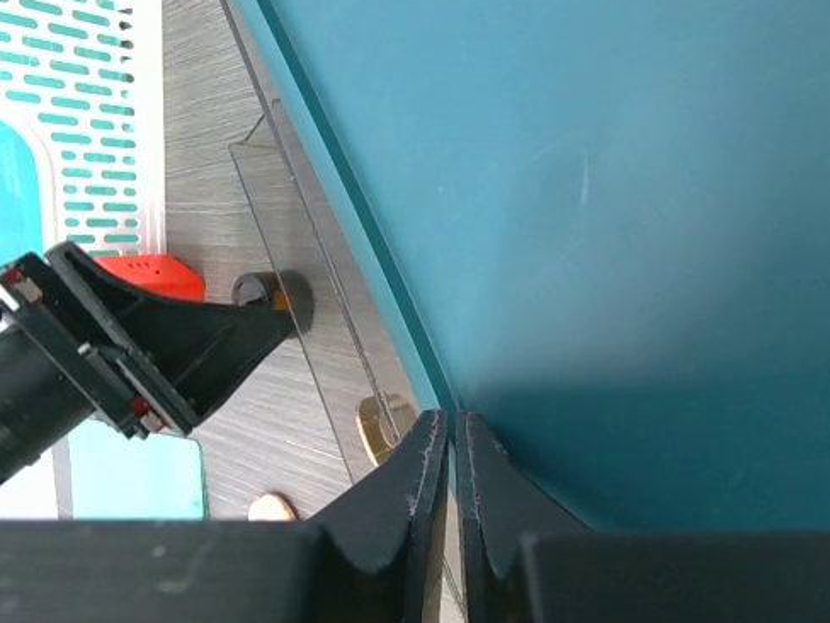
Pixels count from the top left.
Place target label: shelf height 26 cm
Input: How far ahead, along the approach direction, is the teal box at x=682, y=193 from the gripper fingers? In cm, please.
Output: 0.8
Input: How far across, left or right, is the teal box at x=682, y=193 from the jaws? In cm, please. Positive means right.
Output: +3.9
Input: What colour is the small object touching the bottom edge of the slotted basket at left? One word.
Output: Red
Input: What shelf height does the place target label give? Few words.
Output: 26 cm
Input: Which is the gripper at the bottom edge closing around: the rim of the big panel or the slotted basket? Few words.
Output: The rim of the big panel
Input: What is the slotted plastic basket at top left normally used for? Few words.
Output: Holding or storing small items
